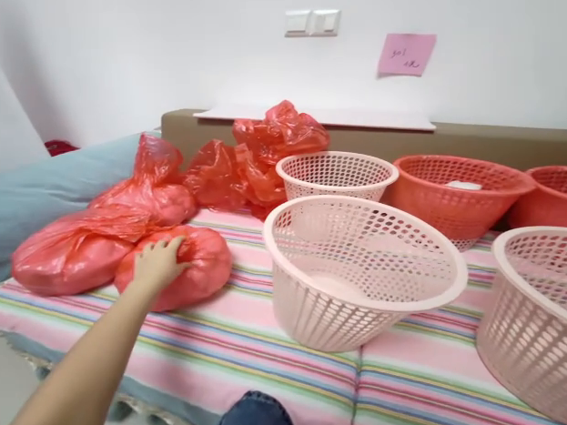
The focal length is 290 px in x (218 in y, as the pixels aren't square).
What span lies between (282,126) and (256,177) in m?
0.231

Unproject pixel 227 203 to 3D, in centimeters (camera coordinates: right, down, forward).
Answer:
(-17.6, -3.9, 90.0)

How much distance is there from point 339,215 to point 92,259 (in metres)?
0.528

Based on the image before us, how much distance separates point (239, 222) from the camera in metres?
0.943

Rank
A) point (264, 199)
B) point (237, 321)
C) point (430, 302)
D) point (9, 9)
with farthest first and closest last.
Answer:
point (9, 9), point (264, 199), point (237, 321), point (430, 302)

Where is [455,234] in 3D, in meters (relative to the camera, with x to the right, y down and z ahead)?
(0.419, 0.065, 0.757)

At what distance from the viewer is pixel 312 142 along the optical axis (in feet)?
2.580

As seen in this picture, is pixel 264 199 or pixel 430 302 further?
pixel 264 199

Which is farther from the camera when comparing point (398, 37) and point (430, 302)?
point (398, 37)

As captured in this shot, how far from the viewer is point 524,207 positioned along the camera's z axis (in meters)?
0.703

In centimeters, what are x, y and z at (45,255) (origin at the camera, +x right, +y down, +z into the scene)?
(-48.4, 11.3, 58.5)

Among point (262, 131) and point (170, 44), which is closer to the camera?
point (262, 131)

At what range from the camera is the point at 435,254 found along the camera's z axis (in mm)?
506

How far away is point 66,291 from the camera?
0.618m

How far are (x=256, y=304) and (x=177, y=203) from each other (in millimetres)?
441

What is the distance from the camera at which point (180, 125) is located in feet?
3.331

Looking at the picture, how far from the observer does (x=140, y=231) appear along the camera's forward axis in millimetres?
668

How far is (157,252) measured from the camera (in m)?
0.503

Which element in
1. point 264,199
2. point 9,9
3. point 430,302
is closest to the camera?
point 430,302

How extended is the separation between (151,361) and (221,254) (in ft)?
0.838

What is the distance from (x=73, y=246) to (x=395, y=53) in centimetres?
109.9

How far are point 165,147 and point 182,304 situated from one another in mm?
563

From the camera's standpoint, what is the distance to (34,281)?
1.945 ft
